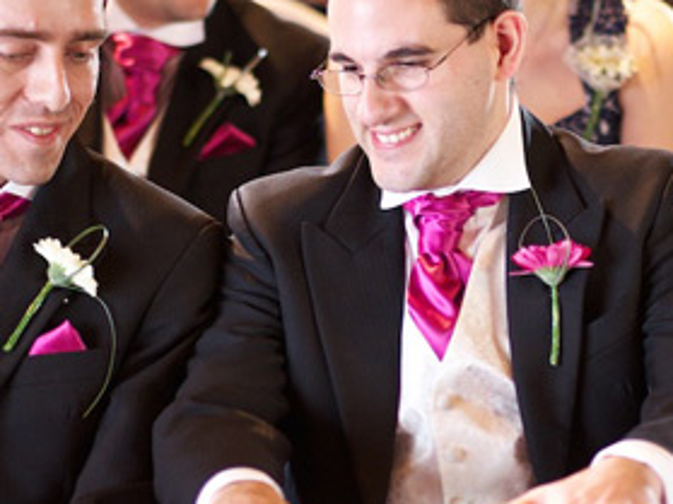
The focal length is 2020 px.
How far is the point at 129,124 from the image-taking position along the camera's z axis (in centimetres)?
357

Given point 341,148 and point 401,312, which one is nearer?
point 401,312

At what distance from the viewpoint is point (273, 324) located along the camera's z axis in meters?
2.55

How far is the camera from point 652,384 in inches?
95.9

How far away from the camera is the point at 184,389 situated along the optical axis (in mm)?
2477

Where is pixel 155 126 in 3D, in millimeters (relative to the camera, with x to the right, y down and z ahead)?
(-318, -221, 3577)

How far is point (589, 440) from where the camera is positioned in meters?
2.50

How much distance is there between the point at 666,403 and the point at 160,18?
1.54 m

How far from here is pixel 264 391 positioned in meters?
2.48

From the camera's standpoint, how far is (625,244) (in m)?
2.51

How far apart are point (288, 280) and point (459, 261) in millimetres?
217

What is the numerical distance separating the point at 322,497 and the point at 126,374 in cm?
29

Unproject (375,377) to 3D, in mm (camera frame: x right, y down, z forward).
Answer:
(48, 155, 2507)

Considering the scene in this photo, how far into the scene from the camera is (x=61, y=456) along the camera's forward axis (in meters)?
2.54

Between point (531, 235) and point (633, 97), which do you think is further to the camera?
point (633, 97)

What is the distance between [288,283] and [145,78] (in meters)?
1.12

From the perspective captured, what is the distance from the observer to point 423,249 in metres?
2.54

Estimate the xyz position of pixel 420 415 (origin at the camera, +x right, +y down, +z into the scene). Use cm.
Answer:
(11, 20, 252)

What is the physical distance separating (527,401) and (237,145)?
3.82 ft

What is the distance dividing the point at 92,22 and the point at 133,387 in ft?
1.53

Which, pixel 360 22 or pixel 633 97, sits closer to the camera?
pixel 360 22
